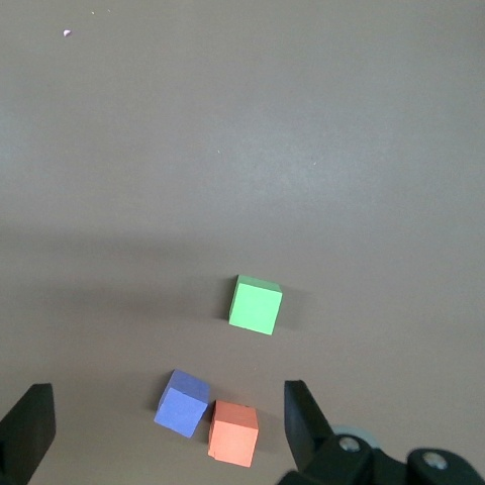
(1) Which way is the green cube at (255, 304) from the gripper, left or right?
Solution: right
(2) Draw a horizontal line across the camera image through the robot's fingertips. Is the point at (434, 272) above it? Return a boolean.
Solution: True
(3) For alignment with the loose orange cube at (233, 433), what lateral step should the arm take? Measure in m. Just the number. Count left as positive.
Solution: -0.067
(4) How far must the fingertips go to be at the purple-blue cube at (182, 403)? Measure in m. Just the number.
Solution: 0.415
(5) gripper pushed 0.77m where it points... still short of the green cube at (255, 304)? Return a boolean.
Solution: False
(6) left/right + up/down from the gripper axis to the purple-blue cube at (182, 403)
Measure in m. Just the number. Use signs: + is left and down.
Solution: [0.005, 0.206]
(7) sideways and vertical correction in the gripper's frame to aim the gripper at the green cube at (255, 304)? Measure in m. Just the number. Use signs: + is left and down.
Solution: [-0.093, 0.063]
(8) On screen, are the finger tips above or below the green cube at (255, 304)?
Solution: Below
